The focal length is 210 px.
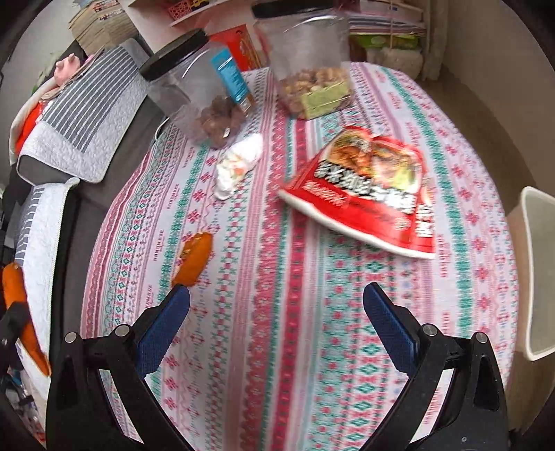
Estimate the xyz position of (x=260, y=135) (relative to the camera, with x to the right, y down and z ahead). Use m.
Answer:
(-0.022, -0.114, 0.251)

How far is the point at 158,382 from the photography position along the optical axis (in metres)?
0.169

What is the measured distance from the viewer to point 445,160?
0.588 feet

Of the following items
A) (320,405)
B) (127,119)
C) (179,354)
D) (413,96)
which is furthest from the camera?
(127,119)

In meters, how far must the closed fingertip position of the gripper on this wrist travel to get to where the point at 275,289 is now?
0.060

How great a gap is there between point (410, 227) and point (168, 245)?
255 millimetres

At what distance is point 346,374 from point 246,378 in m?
0.089

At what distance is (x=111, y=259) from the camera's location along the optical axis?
0.867ft

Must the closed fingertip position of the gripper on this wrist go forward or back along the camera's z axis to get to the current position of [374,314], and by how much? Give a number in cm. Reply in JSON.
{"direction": "back", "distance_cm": 3.5}

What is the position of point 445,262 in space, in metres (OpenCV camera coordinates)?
(0.152, 0.033, 0.147)

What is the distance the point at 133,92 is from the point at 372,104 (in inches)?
35.04

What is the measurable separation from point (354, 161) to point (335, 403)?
201mm

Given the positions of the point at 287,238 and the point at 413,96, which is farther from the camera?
the point at 413,96

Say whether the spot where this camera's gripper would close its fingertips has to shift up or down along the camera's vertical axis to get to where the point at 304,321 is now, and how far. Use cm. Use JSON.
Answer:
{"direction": "down", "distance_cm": 4.4}

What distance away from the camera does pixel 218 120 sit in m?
0.250

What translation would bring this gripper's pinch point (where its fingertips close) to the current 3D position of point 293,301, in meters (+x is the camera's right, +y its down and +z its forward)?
(0.013, 0.029, 0.047)

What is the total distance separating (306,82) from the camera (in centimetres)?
20.9

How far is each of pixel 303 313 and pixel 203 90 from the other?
10.23 inches

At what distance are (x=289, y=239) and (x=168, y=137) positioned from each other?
32.8 cm

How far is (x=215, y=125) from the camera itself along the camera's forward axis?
0.835ft

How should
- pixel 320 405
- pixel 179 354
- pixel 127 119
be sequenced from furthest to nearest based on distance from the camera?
pixel 127 119 > pixel 179 354 > pixel 320 405

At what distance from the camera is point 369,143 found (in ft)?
0.487

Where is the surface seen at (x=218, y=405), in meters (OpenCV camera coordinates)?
(-0.059, 0.177, 0.150)

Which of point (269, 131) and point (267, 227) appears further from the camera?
point (269, 131)

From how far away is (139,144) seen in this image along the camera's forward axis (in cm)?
69.0

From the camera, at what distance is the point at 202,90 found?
202 millimetres

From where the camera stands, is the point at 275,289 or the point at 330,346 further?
the point at 275,289
